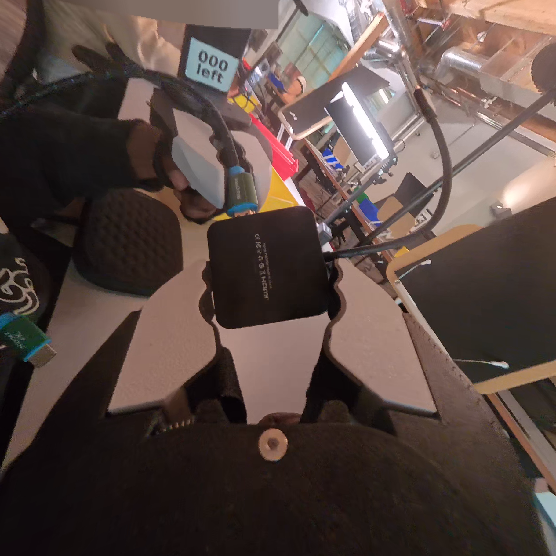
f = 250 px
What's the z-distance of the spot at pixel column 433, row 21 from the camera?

3571 millimetres

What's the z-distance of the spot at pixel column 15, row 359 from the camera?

192 millimetres

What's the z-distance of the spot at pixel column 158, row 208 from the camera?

385 millimetres

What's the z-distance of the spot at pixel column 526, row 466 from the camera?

1237 millimetres

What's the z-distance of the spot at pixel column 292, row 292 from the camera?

127 millimetres

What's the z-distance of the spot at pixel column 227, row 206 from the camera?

145 millimetres

